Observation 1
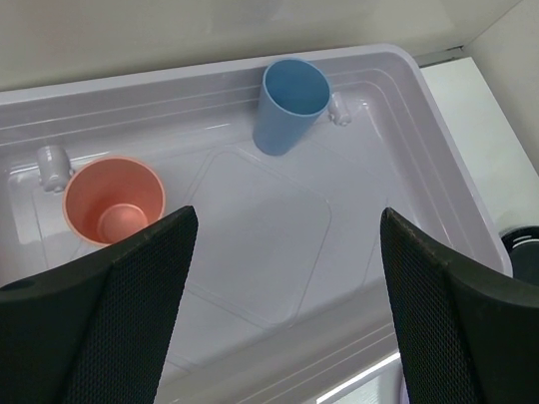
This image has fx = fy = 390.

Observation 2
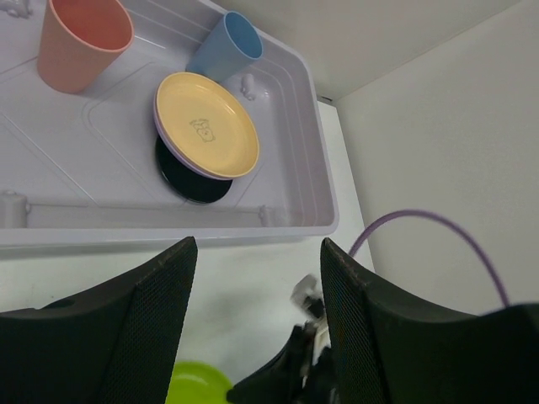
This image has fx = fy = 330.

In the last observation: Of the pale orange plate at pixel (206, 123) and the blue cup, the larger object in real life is the pale orange plate.
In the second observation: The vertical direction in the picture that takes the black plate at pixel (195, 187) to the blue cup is up.
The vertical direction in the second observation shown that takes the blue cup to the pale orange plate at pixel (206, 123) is down.
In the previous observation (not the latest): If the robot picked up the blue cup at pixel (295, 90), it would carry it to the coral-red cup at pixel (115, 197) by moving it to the left in the frame.
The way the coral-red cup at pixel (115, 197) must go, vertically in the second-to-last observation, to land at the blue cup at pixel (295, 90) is up.
